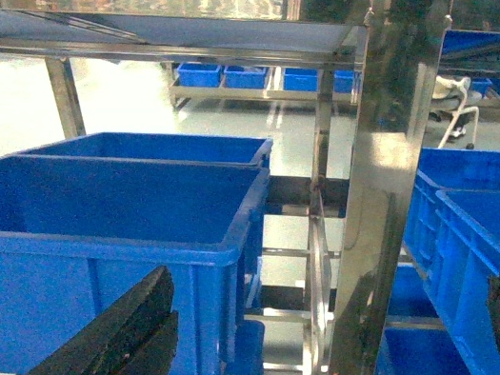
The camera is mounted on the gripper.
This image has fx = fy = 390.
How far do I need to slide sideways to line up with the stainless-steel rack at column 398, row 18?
3.6 centimetres to the right

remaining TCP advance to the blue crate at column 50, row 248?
20.0 centimetres

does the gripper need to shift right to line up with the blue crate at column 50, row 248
no

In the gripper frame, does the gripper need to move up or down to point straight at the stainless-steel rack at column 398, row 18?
up

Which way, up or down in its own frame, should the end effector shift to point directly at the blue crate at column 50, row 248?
down

